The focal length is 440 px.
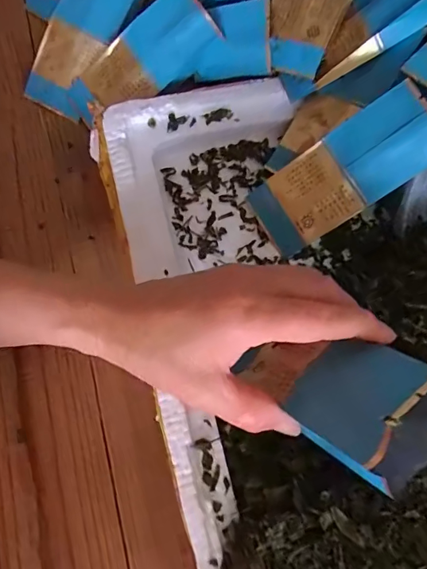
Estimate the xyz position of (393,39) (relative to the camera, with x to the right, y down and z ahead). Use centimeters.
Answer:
(12.2, -16.6, 29.1)

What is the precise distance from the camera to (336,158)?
0.290 metres

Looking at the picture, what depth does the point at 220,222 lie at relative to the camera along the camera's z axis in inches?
12.81

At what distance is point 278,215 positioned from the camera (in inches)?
12.78

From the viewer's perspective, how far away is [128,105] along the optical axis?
0.309 m

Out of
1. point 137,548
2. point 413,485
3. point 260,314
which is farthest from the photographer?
point 137,548

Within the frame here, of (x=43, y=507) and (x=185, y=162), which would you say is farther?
(x=185, y=162)

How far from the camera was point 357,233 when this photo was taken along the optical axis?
0.337 meters

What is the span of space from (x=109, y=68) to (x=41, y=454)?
28.2 centimetres

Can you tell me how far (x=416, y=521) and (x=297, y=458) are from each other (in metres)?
0.062

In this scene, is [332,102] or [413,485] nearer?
[413,485]

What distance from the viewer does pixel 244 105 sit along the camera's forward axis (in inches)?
12.91

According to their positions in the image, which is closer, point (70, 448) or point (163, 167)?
point (70, 448)

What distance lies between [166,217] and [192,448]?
15.7cm

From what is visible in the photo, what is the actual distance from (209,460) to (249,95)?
10.06 inches

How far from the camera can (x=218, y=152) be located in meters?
0.340

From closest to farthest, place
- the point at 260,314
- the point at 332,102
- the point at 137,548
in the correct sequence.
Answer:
the point at 260,314 < the point at 137,548 < the point at 332,102

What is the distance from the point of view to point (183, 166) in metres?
0.333

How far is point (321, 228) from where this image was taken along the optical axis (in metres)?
0.306

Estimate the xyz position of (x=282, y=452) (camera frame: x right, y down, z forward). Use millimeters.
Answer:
(39, 95, 260)

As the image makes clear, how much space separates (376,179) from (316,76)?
0.295 feet

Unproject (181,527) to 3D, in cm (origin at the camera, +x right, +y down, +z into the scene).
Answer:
(-2.1, 15.4, 29.3)

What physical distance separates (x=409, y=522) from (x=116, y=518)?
6.83 inches
